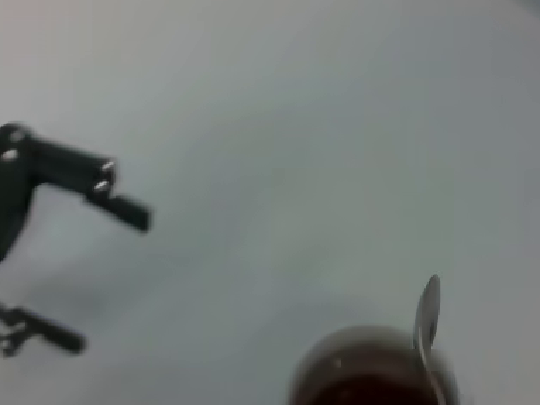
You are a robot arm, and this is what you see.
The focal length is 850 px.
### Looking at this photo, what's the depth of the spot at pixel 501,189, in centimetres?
Approx. 51.2 centimetres

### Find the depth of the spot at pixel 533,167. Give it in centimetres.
Approx. 51.9 centimetres

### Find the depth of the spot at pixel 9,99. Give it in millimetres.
Approx. 598 millimetres

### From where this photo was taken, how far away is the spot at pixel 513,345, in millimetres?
Approx. 455 millimetres

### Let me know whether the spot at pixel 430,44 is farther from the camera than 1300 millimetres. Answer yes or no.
No

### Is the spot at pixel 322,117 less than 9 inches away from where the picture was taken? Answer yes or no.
No

